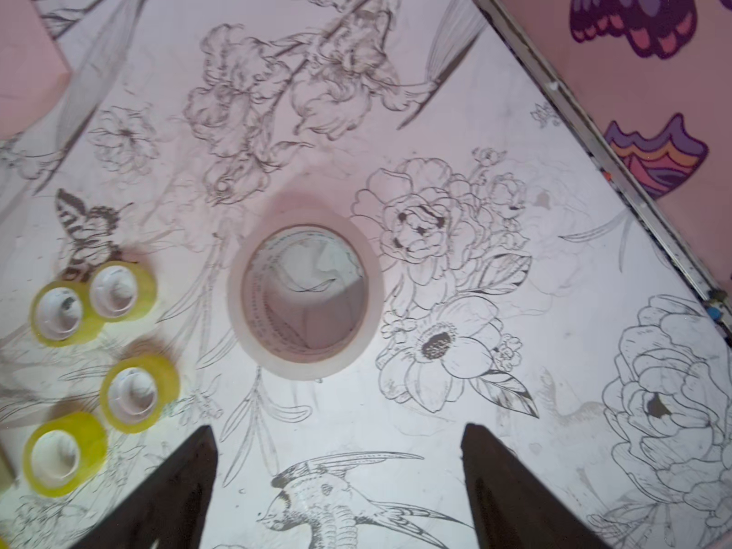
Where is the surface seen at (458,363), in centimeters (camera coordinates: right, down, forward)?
(6.6, 6.0, 23.1)

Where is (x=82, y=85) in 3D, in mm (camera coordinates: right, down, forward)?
(-240, -149, 238)

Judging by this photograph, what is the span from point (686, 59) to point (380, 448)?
1.025ft

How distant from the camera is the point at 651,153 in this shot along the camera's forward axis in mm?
257

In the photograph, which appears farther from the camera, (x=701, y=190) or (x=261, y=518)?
(x=701, y=190)

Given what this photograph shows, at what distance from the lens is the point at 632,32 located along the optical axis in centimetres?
22.6

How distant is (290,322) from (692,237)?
309mm

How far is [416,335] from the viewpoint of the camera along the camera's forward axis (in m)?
0.23

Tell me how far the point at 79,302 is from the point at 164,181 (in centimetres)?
10.4

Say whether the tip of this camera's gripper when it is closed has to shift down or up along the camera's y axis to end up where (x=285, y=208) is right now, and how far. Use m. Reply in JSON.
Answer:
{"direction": "up", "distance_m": 0.097}

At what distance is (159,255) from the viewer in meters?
0.23

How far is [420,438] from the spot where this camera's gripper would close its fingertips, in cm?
15.1

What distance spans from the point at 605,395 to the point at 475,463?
0.645 feet

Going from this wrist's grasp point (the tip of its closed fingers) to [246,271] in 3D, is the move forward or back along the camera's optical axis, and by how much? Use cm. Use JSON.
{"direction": "forward", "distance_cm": 9.3}

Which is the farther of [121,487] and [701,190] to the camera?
[701,190]

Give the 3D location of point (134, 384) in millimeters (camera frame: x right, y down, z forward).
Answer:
(-177, 78, 223)

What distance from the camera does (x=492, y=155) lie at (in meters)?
0.24

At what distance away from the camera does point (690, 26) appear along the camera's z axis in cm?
20.3

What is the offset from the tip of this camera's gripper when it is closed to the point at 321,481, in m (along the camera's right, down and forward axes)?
(-0.025, 0.090, 0.127)

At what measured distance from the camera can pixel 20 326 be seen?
22.3 centimetres

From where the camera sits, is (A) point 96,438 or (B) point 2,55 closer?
(A) point 96,438

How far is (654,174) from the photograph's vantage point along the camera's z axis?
26.2 cm

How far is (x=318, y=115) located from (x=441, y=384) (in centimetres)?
21.3

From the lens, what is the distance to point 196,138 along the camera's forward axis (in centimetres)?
23.8

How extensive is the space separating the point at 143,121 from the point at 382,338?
253mm
